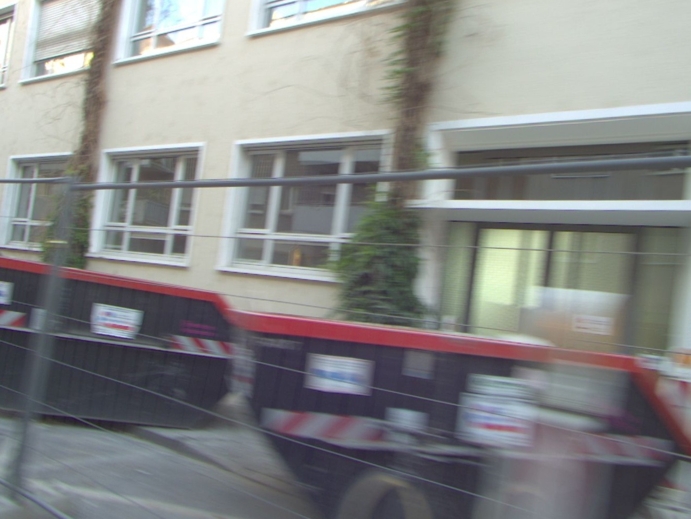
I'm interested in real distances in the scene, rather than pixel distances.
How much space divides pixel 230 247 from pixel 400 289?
350cm

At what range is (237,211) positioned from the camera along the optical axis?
29.4ft

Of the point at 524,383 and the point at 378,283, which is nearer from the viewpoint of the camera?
the point at 524,383

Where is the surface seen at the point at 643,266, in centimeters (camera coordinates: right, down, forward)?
(342, 9, 611)

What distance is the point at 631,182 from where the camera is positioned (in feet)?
4.69

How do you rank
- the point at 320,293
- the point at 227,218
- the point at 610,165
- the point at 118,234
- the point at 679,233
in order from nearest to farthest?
the point at 610,165, the point at 679,233, the point at 320,293, the point at 227,218, the point at 118,234

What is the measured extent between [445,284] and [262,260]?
4294mm

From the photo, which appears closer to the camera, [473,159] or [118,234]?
[473,159]

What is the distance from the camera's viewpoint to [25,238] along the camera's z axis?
39.9 ft

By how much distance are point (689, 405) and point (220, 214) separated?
700cm

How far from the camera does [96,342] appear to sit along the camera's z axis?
17.0 ft

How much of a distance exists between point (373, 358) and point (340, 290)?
4.31 m

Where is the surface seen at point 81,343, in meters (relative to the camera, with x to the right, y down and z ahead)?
(-2.72, 0.83, 5.20)

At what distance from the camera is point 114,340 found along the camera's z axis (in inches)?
208

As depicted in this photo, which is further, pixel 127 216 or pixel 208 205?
pixel 127 216

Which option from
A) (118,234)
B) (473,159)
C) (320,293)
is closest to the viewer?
(473,159)

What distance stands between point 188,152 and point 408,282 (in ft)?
17.1

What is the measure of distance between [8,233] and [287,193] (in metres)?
7.23

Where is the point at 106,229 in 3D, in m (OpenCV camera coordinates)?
(-4.98, -0.59, 10.68)

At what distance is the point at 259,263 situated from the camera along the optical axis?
10.3m

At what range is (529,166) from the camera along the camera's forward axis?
1.67 meters

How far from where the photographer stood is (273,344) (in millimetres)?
3049

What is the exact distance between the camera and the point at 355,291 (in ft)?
23.1
